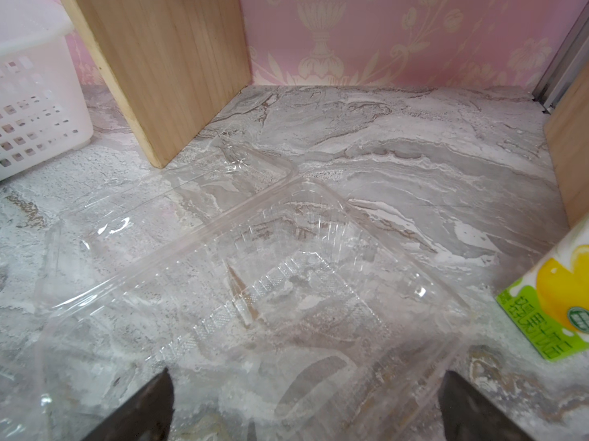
How far does the hand have to reach forward to get level with the white basket at (0, 108)? Answer: around 186 mm
how about the white basket at (0, 108), up or down from the tool axis in the gripper cam? Answer: up
What lateral correction lines the TCP up with the white basket at (0, 108)? Answer: left: 260 mm
